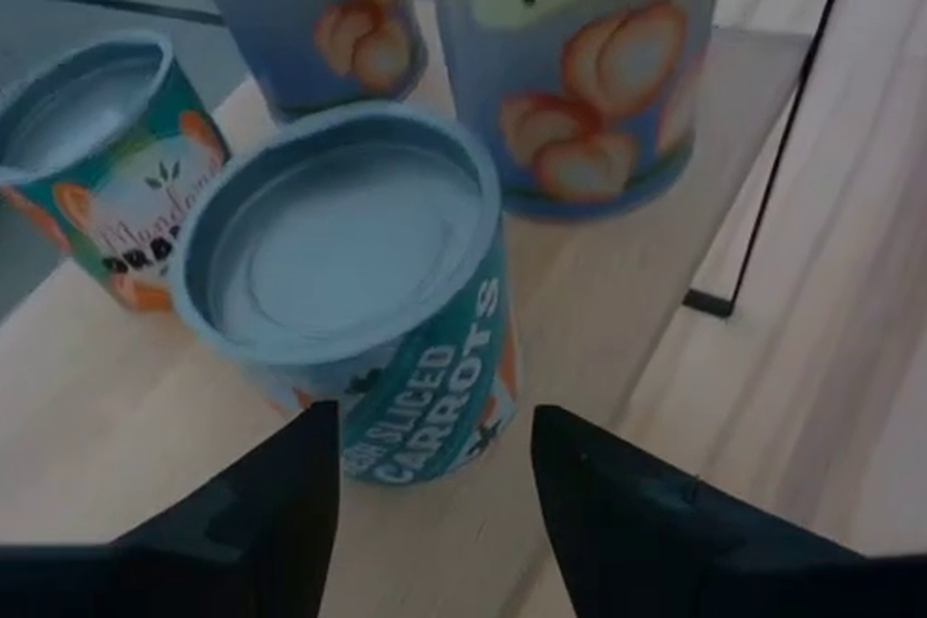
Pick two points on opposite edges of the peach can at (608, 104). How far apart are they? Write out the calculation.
Physical size: about 5.8 cm
Opposite edges: (456, 104), (695, 104)
Apparent size = 695 - 456 = 239 px
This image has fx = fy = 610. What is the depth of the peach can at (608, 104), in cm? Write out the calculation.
Distance from the camera = focal length * physical size / apparent size = 610 * 5.8 / 239 = 14.8 cm
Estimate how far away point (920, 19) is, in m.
0.37
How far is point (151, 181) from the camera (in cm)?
15.4
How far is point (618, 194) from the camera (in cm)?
15.7
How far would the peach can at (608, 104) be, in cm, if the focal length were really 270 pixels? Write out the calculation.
Distance from the camera = focal length * physical size / apparent size = 270 * 5.8 / 239 = 6.6 cm
